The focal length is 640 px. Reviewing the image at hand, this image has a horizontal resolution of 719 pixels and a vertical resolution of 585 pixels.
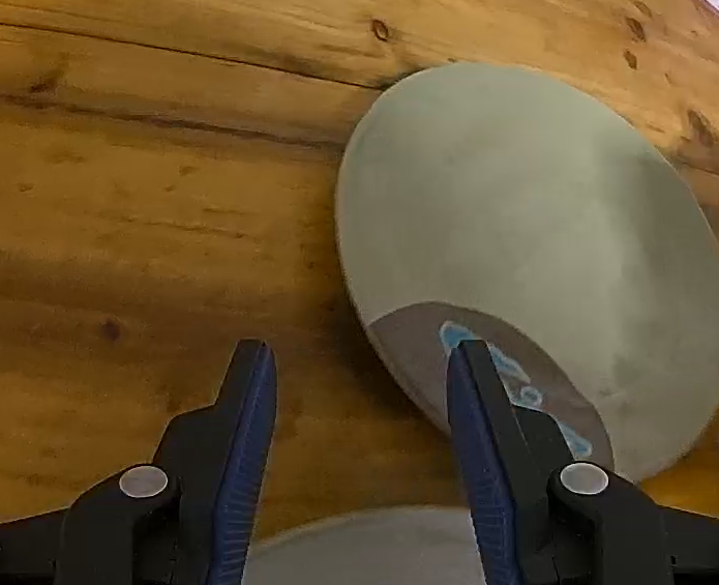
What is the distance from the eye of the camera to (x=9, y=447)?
0.13m

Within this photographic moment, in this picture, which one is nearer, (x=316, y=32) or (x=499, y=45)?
(x=316, y=32)

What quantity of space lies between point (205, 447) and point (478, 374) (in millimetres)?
47

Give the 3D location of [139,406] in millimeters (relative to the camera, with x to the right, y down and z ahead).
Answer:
(-54, 29, 149)

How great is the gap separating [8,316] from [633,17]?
0.34 metres

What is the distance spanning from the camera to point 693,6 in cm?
35.1

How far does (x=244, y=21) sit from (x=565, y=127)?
0.391 ft

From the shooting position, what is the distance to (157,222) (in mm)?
170

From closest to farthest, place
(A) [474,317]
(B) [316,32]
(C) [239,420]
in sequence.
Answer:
(C) [239,420], (A) [474,317], (B) [316,32]

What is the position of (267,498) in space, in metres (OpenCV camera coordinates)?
(-0.022, 0.051, 0.150)

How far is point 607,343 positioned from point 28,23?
20.8cm

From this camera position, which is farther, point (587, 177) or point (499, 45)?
point (499, 45)

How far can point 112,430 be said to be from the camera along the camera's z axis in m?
0.14

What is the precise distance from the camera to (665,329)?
165mm

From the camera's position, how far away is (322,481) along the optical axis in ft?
0.51

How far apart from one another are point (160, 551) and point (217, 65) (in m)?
0.17

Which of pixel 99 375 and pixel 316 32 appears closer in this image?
pixel 99 375

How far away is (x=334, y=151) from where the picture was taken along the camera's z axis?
7.86 inches

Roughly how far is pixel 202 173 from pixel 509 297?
95 millimetres

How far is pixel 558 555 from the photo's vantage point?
74 millimetres

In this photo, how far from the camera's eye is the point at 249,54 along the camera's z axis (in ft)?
0.67

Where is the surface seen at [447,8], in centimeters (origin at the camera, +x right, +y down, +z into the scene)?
(3.8, -12.1, 25.2)

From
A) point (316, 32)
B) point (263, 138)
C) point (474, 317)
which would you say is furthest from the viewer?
point (316, 32)
